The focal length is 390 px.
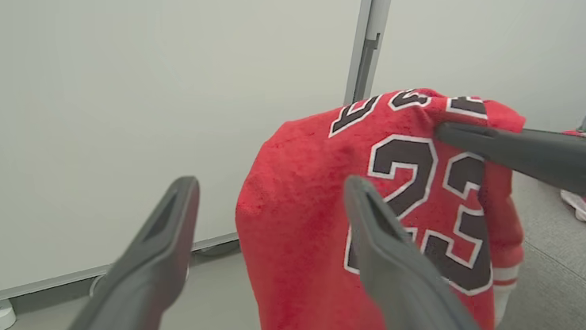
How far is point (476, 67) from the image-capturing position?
0.98m

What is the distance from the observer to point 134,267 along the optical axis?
2.96 inches

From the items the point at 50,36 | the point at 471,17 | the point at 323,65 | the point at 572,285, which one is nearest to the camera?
the point at 572,285

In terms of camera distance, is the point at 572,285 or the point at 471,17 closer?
the point at 572,285

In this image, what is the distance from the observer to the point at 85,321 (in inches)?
2.52

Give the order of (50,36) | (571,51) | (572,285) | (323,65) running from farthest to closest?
(571,51), (323,65), (50,36), (572,285)

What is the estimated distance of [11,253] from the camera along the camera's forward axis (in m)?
0.61

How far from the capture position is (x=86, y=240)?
0.67 m

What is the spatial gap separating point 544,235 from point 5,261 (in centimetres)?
78.1

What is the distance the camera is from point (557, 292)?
42.0 centimetres

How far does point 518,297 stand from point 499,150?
354mm

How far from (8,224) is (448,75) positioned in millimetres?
951

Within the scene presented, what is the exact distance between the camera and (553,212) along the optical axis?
49.0 cm

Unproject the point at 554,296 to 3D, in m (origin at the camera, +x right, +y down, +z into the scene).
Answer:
(0.284, 0.142, 0.421)

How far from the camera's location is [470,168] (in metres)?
0.20

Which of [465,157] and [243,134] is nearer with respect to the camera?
[465,157]

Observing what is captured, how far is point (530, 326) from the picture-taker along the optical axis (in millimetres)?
436

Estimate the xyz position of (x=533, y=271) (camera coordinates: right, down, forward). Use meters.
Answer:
(0.274, 0.122, 0.444)

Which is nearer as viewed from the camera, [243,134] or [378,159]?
[378,159]

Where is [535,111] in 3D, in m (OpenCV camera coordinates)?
(0.742, -0.164, 1.188)

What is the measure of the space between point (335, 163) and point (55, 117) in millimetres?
507

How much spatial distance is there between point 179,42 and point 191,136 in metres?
0.17

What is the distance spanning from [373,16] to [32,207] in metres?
0.70
